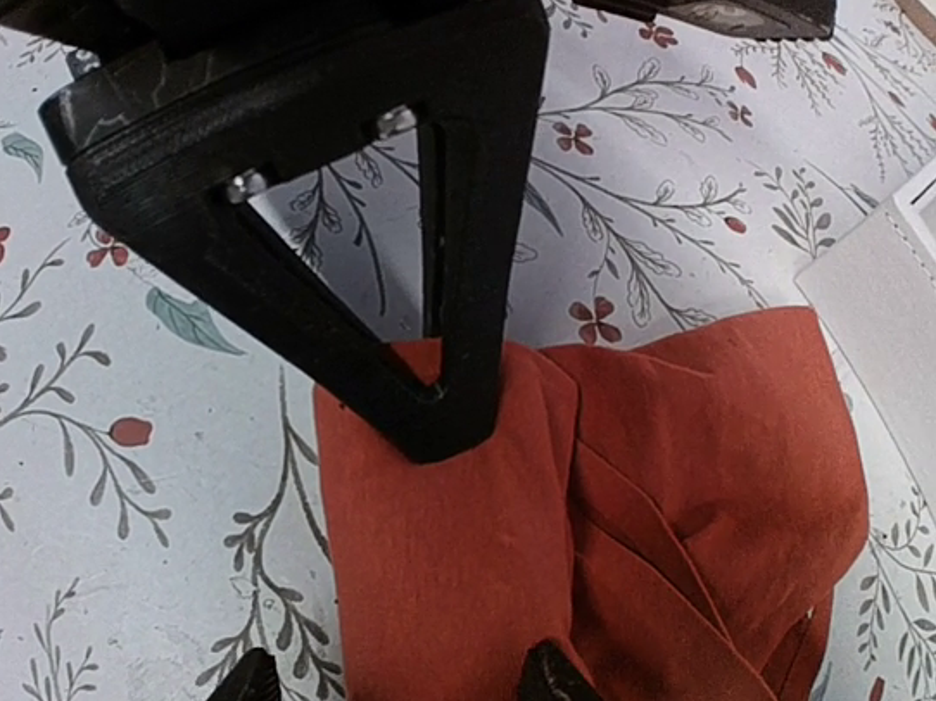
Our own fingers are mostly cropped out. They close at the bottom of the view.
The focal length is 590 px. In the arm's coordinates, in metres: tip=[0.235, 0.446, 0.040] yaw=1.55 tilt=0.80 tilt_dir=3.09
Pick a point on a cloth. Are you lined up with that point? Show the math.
Cloth: pixel (657, 515)
Going straight down, the gripper lands at: (399, 669)
Gap right in the picture: about 0.056 m
Gap up in the picture: about 0.027 m
Picture right, in the arm's axes = (cos(yaw), sin(yaw)) = (cos(1.55), sin(1.55)) = (0.021, 1.000)
Picture up, in the arm's axes = (-sin(yaw), cos(yaw)) = (-1.000, 0.021)
Move = gap right * picture right + gap up * picture up = 0.056 * (0.021, 1.000) + 0.027 * (-1.000, 0.021) = (-0.026, 0.057) m
New position = tip + move = (0.235, 0.446) + (-0.026, 0.057) = (0.209, 0.503) m
Length of the move = sqrt((-0.026)^2 + 0.057^2) = 0.063 m
Lined up (within 0.02 m)? 0.063 >= 0.02, so no
